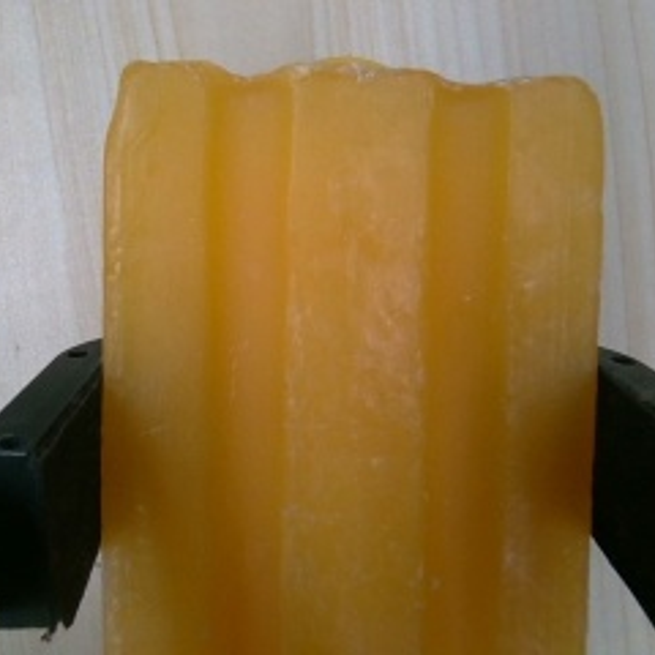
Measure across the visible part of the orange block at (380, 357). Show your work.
Real span ≈ 6.3 cm
Edges: (105, 357), (596, 357)
Span in pixels = 596 - 105 = 491 px
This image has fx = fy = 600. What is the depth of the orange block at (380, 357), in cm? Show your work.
Distance = focal length * real span / span in pixels = 600 * 6.3 / 491 = 7.7 cm
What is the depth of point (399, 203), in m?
0.074
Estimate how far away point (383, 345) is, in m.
0.074
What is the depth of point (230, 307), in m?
0.075
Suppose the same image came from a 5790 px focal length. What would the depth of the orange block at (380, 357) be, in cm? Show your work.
Distance = focal length * real span / span in pixels = 5790 * 6.3 / 491 = 74.3 cm
